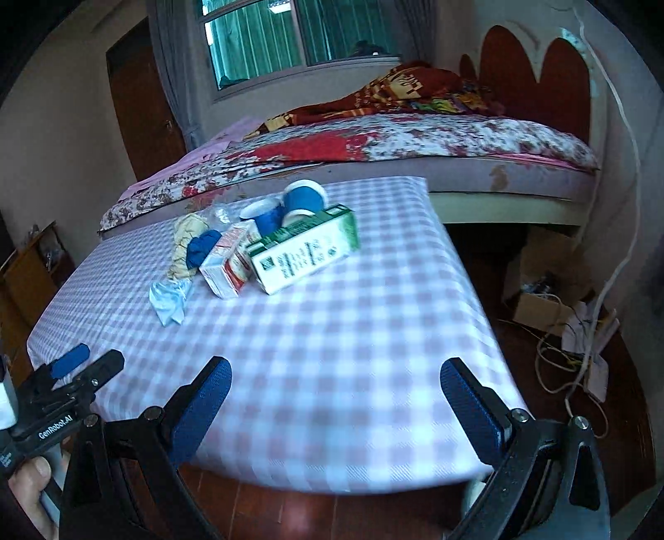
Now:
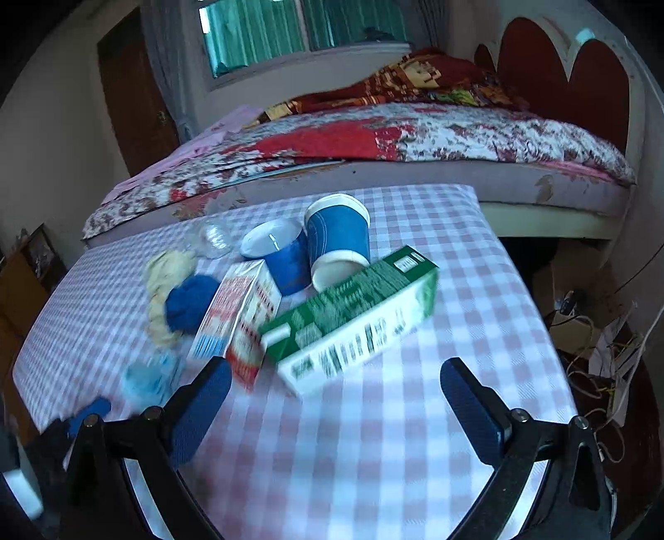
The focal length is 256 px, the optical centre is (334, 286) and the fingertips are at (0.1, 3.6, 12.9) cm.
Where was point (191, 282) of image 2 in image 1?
[206, 233]
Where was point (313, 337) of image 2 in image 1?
[274, 245]
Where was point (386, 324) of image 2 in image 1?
[320, 245]
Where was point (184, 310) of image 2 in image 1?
[200, 249]
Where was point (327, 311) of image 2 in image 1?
[284, 235]
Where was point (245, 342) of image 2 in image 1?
[237, 262]
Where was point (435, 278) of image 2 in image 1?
[353, 219]
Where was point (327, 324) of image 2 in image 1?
[283, 239]
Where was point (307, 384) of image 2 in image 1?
[271, 279]
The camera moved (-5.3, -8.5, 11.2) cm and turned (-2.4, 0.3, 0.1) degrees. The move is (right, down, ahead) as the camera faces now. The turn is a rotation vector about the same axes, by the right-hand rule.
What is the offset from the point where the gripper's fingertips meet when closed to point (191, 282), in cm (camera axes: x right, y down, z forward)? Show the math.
Same point in image 1: (206, 233)
Lens distortion: too large to triangulate
Depth by eye ~ 21.0 cm
Right of the camera ~ -13.2 cm
Down from the camera ~ -0.4 cm
Offset = (right, down, depth) - fingertips = (-13.2, -0.4, 21.0) - (0.1, 3.6, 12.9) = (-13.3, -4.0, 8.1) cm
Between the fingers? no
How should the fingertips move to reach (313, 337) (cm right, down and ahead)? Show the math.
Same point in image 1: (274, 245)
Lens distortion: small
With the camera's turn undone = (274, 245) rotated by (2.4, -0.3, -0.1) degrees = (272, 234)
Shift in y = 234 - 337 = -103 px
Pixels from centre = 234 - 286 = -52 px
Depth = (focal length * move down - pixels from centre * move ahead) / shift = (256 * (-8.5) - (-52) * 11.2) / (-103) = (-2176 - (-582.4)) / (-103) = -1593.6 / (-103) = 15.5 cm
Right of the camera = (x - centre x) * depth / focal length = (313 - 334) * 15.5 / 256 = -1.3 cm
Down from the camera = (y - centre y) * depth / focal length = (337 - 286) * 15.5 / 256 = 3.1 cm
Offset = (right, down, depth) - fingertips = (-1.3, 3.1, 15.5) - (0.1, 3.6, 12.9) = (-1.4, -0.5, 2.6) cm
Between the fingers? no
